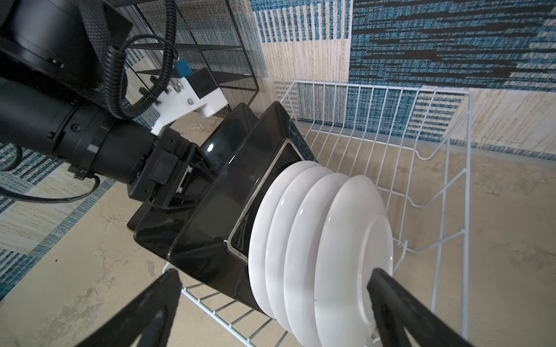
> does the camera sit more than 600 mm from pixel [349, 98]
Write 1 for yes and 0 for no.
0
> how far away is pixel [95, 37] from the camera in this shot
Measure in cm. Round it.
Roughly 13 cm.
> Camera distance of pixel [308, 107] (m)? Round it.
Roughly 0.54 m.
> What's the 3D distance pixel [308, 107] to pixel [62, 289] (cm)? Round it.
Roughly 70 cm.
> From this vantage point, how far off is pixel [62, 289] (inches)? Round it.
Roughly 17 in.
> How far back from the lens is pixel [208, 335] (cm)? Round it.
Roughly 32 cm.
